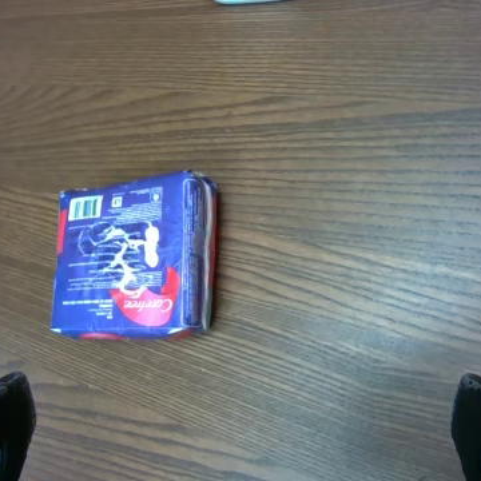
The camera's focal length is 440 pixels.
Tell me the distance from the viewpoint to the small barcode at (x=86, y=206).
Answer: 0.347 meters
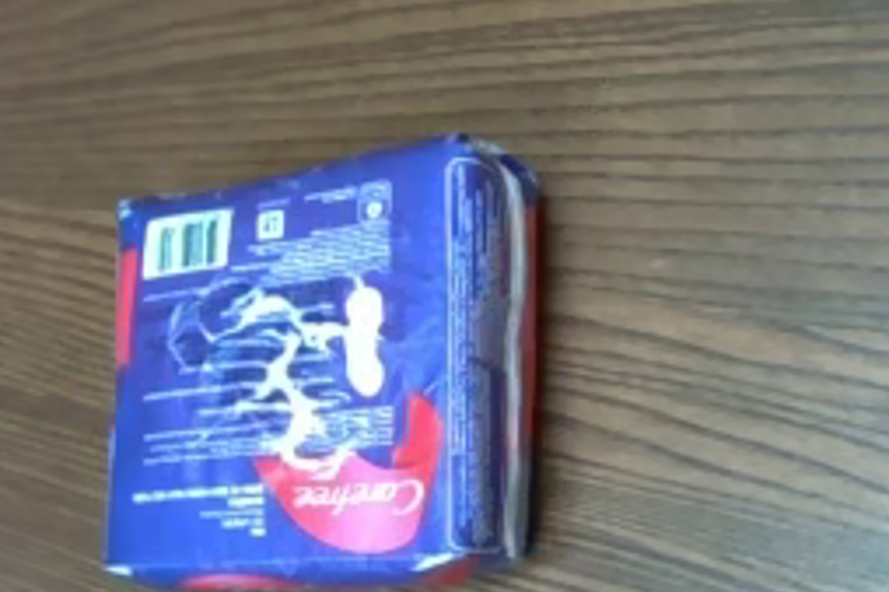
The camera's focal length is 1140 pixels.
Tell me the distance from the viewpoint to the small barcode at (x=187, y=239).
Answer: 0.341 meters
